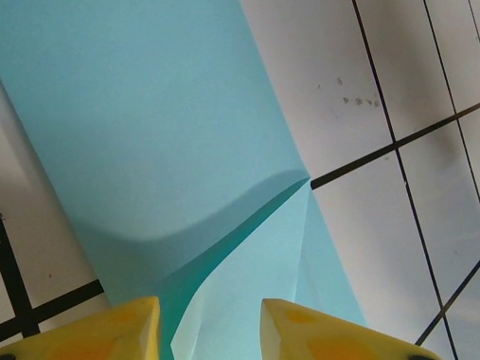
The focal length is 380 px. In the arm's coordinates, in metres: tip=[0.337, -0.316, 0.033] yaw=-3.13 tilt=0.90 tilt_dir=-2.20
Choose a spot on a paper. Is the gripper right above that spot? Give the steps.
Paper: at (124, 55)
Where the gripper would land: (162, 308)
Error right in the picture ≈ -0.017 m
Error up in the picture ≈ 0.075 m
Picture right, in the arm's axes = (cos(yaw), sin(yaw)) = (cos(-3.13), sin(-3.13)) = (-1.000, -0.012)
Picture up, in the arm's axes = (-sin(yaw), cos(yaw)) = (0.012, -1.000)
Move = error right × picture right + error up × picture up = -0.017 × (-1.000, -0.012) + 0.075 × (0.012, -1.000) = (0.018, -0.075) m
Target = tip + move = (0.337, -0.316) + (0.018, -0.075) = (0.355, -0.391) m
Length of the move = √(0.018² + (-0.075)²) = 0.077 m
Lined up (within 0.02 m)? 0.077 ≥ 0.02, so no
